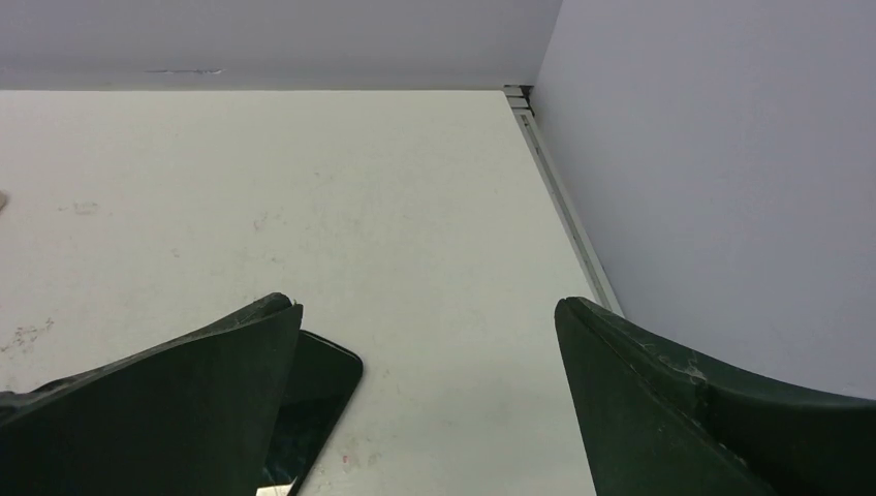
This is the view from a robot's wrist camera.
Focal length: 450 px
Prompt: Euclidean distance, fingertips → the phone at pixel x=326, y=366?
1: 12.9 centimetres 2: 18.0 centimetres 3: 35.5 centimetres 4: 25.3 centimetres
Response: 4

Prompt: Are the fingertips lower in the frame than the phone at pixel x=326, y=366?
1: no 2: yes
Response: 1

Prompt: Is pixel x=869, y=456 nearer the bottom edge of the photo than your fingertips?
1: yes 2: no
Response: 1

